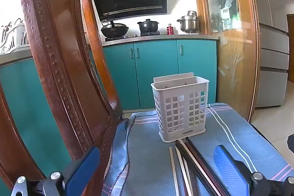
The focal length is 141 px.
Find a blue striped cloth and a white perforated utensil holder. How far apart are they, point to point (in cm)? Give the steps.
Blue striped cloth: pixel (153, 188), depth ~ 24.1 cm
White perforated utensil holder: pixel (180, 111), depth ~ 35.5 cm
Difference in the image plane ~ 16.4 cm
Depth difference = 35.5 - 24.1 = 11.4 cm
Total distance = sqrt(difference in the image plane**2 + depth difference**2) = sqrt(16.4**2 + 11.4**2) = 20.0 cm
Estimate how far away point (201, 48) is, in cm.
126.2
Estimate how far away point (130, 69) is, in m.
1.342
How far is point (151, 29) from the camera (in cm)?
137.6
